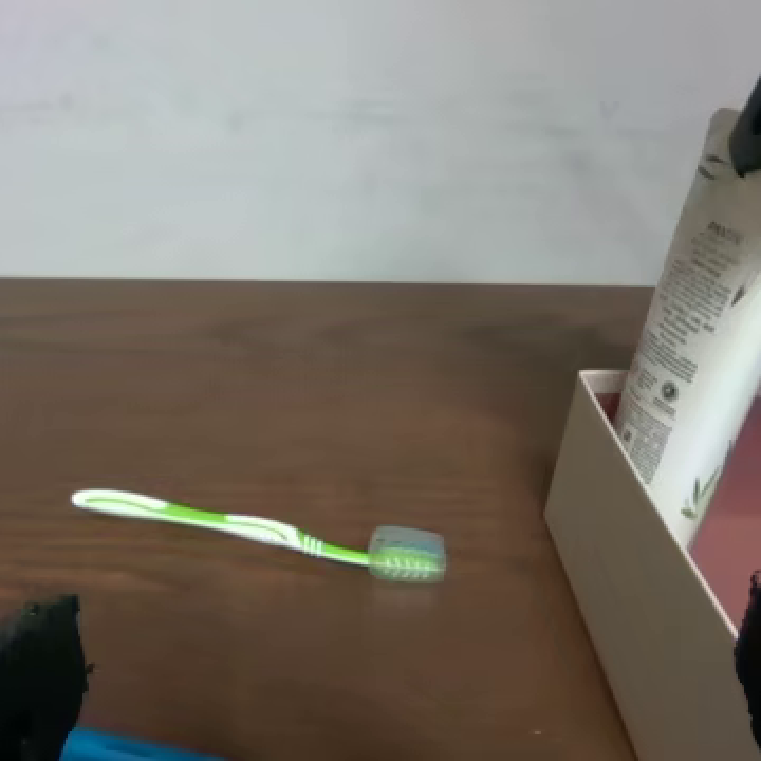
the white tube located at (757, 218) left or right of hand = right
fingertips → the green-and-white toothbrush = 9 inches
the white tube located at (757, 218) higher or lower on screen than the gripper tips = higher
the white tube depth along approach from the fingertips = 6 inches
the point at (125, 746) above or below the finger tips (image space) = below
